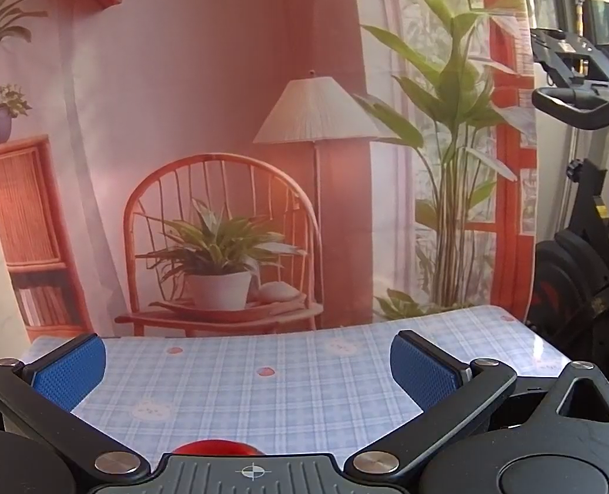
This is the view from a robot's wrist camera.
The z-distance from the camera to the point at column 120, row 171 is 83.3 cm.
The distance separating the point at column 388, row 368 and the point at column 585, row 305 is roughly 52.8 cm.
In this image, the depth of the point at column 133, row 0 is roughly 71.5 cm.
